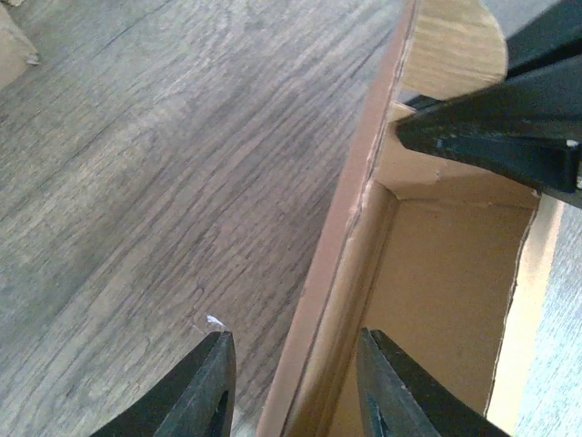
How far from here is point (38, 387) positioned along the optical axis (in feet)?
0.696

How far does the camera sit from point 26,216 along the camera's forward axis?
0.226 metres

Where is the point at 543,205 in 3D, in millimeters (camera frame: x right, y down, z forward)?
(94, -6, 133)

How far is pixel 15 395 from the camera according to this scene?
0.692 feet

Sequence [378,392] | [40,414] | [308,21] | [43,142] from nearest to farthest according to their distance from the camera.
[378,392]
[40,414]
[43,142]
[308,21]

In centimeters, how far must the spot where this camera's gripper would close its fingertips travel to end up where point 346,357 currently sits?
13.1

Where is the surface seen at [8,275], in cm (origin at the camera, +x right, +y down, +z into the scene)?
(-17.9, 3.4, 22.0)

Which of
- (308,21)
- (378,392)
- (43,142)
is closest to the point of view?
(378,392)

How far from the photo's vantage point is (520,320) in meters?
0.136

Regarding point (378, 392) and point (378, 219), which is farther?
point (378, 219)

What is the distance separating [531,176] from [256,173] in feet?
0.521

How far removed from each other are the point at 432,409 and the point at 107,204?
0.229 meters

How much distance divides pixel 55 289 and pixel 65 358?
0.042 metres

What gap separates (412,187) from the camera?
0.621ft

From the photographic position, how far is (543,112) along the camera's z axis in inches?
3.71

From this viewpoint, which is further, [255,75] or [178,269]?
[255,75]

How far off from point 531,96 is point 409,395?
88 millimetres

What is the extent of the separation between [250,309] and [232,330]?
0.017 m

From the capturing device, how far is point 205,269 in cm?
22.8

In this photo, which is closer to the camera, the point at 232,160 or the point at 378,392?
the point at 378,392

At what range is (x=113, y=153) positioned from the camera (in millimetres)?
235

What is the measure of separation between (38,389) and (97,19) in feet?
0.806

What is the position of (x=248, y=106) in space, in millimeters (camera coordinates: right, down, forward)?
(-32, -79, 245)

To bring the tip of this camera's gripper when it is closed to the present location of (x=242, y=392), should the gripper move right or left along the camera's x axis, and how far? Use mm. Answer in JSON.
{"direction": "left", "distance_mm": 33}

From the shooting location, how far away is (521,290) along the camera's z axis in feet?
0.441

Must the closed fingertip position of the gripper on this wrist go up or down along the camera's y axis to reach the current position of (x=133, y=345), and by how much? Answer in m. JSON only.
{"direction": "down", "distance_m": 0.042}

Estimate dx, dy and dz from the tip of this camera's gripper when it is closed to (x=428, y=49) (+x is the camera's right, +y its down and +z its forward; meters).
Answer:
(0.040, -0.087, 0.012)
